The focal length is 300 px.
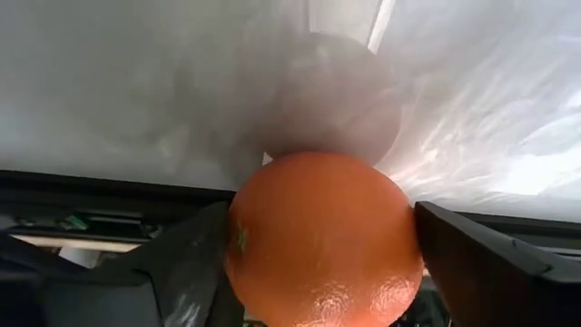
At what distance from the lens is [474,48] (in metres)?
0.083

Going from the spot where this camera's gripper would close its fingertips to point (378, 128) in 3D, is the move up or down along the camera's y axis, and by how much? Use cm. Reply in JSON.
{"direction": "up", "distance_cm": 3.3}

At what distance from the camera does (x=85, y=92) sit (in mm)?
105

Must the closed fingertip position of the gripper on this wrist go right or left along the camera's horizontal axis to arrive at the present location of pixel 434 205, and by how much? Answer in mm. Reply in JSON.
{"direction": "right", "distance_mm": 38}

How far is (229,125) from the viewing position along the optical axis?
0.120 metres

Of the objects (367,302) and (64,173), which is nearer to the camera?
(367,302)

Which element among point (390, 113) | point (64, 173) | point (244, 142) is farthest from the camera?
point (64, 173)

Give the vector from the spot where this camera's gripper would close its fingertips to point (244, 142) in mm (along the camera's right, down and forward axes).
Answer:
(-32, -29, 21)

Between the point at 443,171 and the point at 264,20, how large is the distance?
0.370 ft

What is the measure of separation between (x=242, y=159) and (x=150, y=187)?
0.186ft

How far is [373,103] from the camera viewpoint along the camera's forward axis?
10.4 cm

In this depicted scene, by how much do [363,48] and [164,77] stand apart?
6.5cm

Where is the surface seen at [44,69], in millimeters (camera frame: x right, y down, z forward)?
(-83, -32, 97)

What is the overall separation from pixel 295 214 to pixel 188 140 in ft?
0.224

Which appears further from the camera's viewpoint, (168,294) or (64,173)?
(64,173)

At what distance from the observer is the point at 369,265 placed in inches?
3.38

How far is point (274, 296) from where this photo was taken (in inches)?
3.40

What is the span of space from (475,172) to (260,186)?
0.361ft

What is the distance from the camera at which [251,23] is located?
0.079m

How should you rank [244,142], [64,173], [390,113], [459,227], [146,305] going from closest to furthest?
[146,305] → [459,227] → [390,113] → [244,142] → [64,173]

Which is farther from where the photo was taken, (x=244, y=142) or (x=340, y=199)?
(x=244, y=142)

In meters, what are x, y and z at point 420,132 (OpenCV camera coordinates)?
(0.052, -0.013, 0.118)

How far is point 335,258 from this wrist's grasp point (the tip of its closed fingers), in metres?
0.026

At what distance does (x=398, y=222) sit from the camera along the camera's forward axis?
9.5cm

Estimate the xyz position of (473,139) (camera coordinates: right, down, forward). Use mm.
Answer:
(75, -11, 120)

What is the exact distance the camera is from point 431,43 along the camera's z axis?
0.270ft

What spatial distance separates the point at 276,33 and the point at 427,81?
5.1cm
